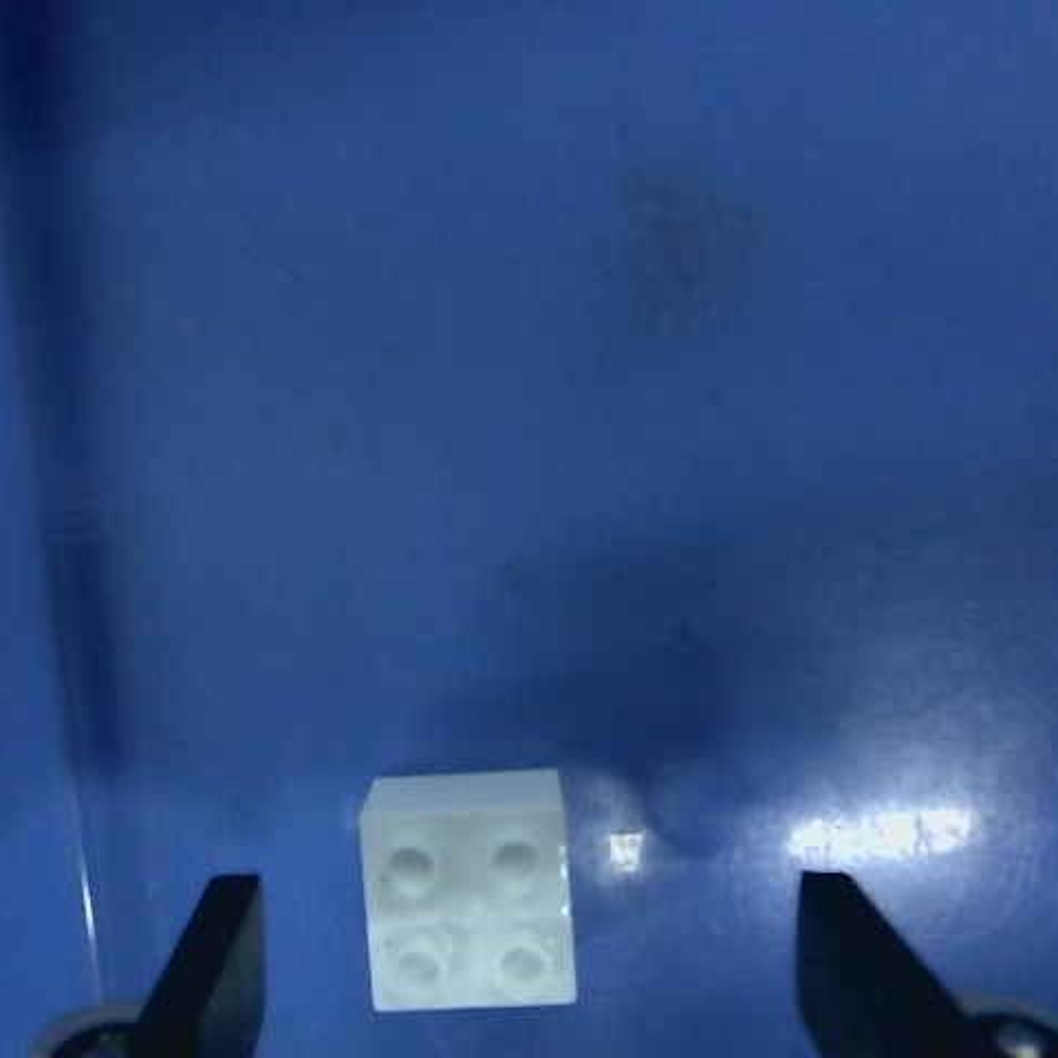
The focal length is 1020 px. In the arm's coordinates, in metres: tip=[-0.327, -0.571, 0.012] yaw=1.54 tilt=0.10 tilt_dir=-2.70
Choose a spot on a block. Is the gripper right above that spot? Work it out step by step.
Block: at (463, 849)
Where the gripper would land: (536, 899)
Offset right in the picture ≈ -0.011 m
Offset up in the picture ≈ 0.010 m
Picture right, in the arm's axes = (cos(yaw), sin(yaw)) = (cos(1.54), sin(1.54)) = (0.031, 1.000)
Picture up, in the arm's axes = (-sin(yaw), cos(yaw)) = (-1.000, 0.031)
Move = offset right × picture right + offset up × picture up = -0.011 × (0.031, 1.000) + 0.010 × (-1.000, 0.031) = (-0.010, -0.011) m
Goal = tip + move = (-0.327, -0.571) + (-0.010, -0.011) = (-0.337, -0.582) m
Length of the move = √((-0.010)² + (-0.011)²) = 0.015 m
Lined up (within 0.02 m)? 0.015 < 0.02, so yes
